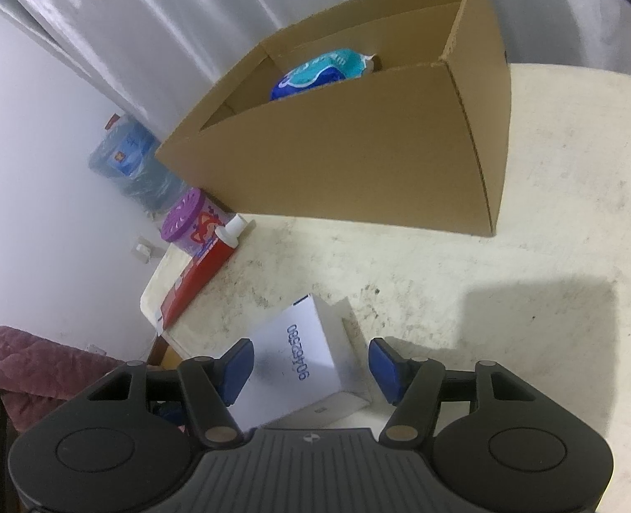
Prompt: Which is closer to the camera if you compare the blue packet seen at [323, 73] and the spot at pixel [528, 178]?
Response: the spot at pixel [528, 178]

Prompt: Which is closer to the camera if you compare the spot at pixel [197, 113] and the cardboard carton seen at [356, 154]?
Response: the cardboard carton seen at [356, 154]

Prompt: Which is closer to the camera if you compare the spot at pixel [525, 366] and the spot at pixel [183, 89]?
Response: the spot at pixel [525, 366]

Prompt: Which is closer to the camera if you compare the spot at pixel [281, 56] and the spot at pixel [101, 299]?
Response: the spot at pixel [281, 56]

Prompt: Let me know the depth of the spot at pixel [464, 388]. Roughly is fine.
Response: around 3 inches

